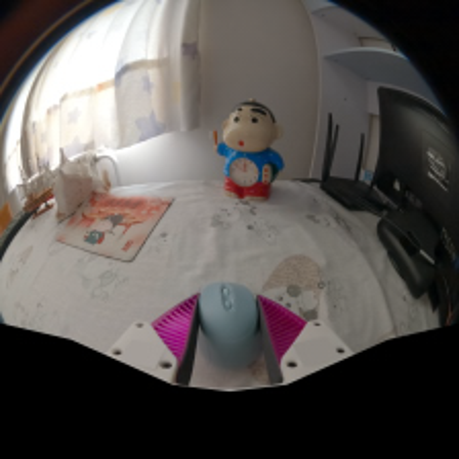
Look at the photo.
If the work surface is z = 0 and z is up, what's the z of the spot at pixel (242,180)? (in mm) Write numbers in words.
Forty-four millimetres.

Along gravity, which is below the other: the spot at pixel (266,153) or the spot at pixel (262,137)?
The spot at pixel (266,153).

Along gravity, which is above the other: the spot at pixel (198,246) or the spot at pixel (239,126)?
The spot at pixel (239,126).

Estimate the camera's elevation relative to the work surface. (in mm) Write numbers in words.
One hundred ninety-two millimetres.

